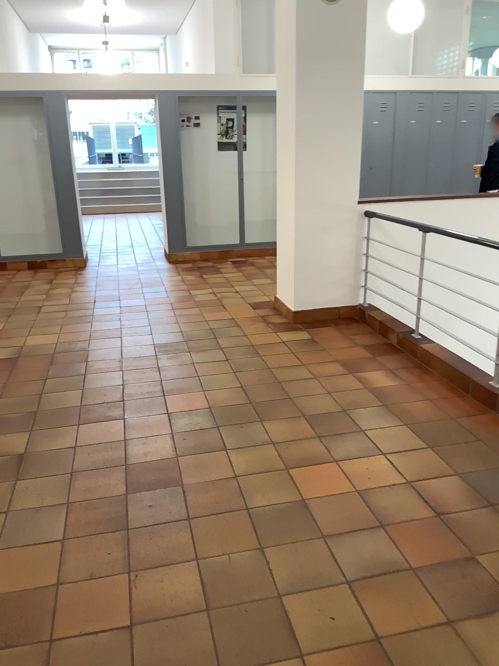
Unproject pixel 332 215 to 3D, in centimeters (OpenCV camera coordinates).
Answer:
(71, -93, 469)

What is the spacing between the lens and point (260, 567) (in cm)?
205

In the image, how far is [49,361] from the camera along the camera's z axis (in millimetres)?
4070

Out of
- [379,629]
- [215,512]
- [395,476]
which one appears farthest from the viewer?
[395,476]

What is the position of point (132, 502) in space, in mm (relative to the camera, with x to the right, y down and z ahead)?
(-511, 778, 2443)

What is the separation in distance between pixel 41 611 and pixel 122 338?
2809 mm

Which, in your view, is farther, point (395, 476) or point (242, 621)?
point (395, 476)

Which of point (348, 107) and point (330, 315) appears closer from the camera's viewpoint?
point (348, 107)

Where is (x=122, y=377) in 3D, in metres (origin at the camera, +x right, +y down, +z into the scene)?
(-0.87, 0.35, 3.80)

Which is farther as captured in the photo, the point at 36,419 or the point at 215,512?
the point at 36,419

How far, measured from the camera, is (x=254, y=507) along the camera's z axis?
239cm

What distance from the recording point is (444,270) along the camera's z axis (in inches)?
145

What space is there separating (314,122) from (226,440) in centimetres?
276

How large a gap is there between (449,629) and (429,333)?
2467mm

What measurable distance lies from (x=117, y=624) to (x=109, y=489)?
783 mm

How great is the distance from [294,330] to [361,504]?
234cm

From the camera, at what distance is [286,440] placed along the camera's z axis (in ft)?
9.69

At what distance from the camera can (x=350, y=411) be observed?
325 centimetres

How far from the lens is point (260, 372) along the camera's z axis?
12.6 ft

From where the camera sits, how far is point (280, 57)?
4332 mm

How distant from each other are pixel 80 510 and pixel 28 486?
0.35 m

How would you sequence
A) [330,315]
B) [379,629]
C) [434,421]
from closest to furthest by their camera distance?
[379,629] → [434,421] → [330,315]

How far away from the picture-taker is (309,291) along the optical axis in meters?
4.84
